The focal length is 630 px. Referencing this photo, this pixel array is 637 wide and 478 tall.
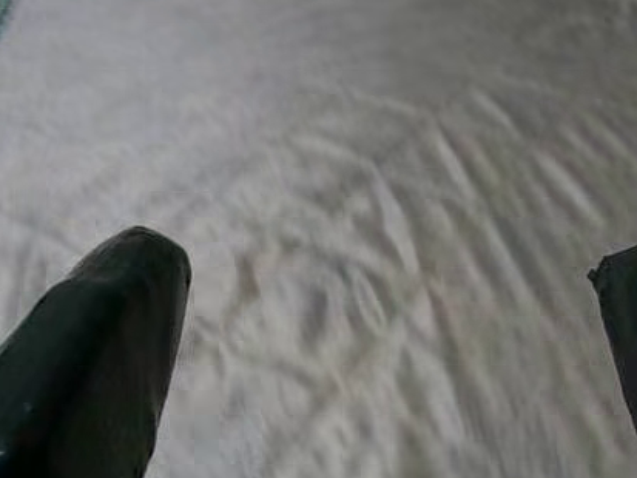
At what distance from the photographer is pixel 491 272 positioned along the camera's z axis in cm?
44.2

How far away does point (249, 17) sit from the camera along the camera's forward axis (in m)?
0.78

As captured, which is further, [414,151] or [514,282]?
[414,151]

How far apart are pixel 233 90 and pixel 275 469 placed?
41.8 centimetres

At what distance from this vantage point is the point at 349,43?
0.71 m

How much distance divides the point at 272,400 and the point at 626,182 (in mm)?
337

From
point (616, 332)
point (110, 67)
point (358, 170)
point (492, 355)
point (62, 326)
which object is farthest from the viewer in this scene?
point (110, 67)

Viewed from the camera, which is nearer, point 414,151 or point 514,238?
point 514,238

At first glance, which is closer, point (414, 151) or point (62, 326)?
point (62, 326)

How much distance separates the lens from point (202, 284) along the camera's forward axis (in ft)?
1.50

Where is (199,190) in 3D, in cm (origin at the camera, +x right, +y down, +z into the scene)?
(-10.0, -4.1, 53.5)

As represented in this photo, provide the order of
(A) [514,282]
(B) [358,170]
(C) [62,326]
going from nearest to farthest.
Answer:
(C) [62,326], (A) [514,282], (B) [358,170]

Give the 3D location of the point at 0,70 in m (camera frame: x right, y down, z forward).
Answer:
(-0.357, -0.190, 0.719)

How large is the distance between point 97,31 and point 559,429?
0.69 metres

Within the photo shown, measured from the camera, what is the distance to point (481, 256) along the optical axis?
0.45 metres

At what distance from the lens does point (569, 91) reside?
60.8 centimetres

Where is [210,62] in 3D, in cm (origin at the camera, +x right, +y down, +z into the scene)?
(-11.9, -19.5, 69.8)

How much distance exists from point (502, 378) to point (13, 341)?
0.35 metres

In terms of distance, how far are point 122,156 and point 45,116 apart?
12.4cm

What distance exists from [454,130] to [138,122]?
304mm

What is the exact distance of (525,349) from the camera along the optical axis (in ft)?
1.29

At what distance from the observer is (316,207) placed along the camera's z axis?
50.9 centimetres

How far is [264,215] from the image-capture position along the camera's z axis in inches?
19.92
